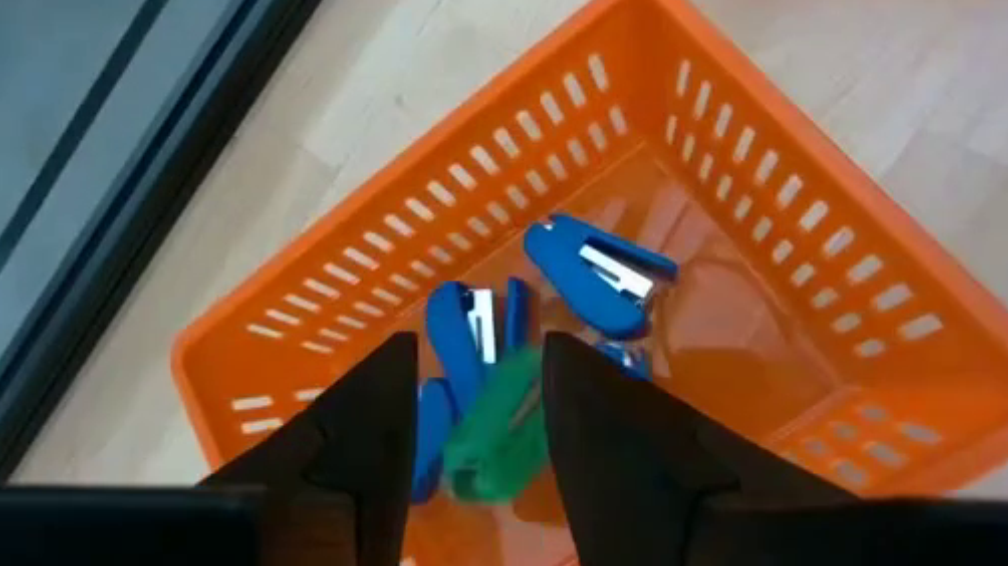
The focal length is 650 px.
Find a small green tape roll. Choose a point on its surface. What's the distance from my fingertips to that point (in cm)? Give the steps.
Where the fingertips would meet: pixel (478, 361), depth ≈ 11.0 cm
Small green tape roll: pixel (498, 450), depth ≈ 16.8 cm
Forward = object depth − fingertip depth = 16.8 − 11.0 = 5.8 cm
Right of the fingertips ≈ 1.1 cm
Down from the fingertips ≈ 3.4 cm
Straight-line distance = √(forward² + right² + down²) = √(5.8² + 1.1² + 3.4²) = 6.8 cm
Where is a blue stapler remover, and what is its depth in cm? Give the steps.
Location: (601, 271)
Opposite edges: (524, 241), (646, 302)
Apparent size = √((646 − 524)² + (302 − 241)²) = 136 px
True size ≈ 3.6 cm
Depth = focal length × true size ÷ apparent size = 650 × 3.6 ÷ 136 = 17.2 cm
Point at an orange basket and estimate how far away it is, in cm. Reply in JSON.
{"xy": [838, 342], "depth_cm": 15.7}
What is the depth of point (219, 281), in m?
0.24
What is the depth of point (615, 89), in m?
0.17
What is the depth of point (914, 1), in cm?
17.2
